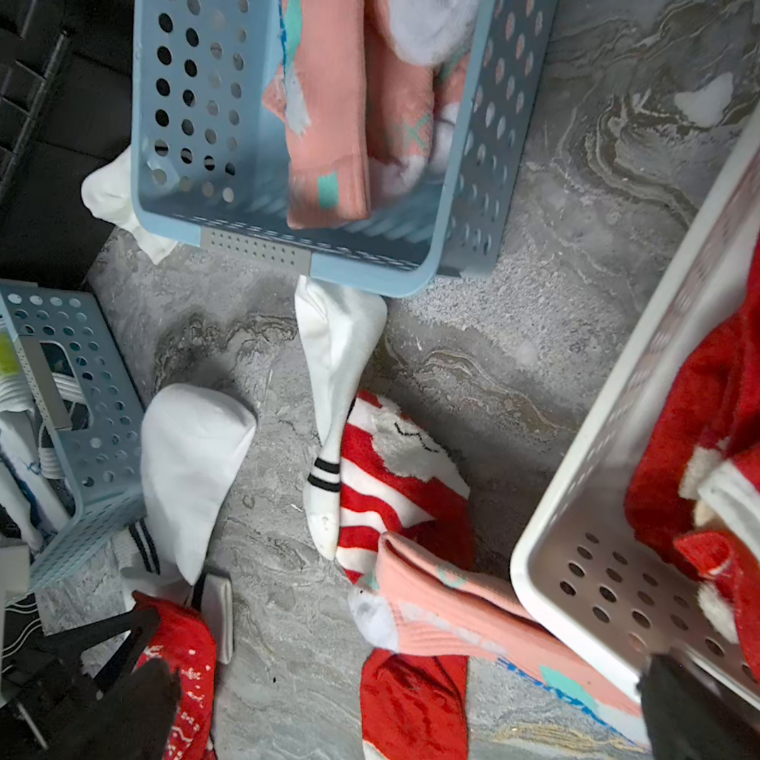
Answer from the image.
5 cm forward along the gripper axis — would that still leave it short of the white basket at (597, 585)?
Yes.

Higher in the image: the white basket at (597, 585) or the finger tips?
The white basket at (597, 585).

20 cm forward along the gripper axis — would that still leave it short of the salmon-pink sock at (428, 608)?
No.

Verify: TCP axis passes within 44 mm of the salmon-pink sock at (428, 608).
No.

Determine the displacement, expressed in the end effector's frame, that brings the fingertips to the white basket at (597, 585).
Right by 0.076 m / down by 0.062 m / forward by 0.088 m.

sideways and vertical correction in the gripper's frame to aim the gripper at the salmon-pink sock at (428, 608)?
Right by 0.005 m / down by 0.087 m.

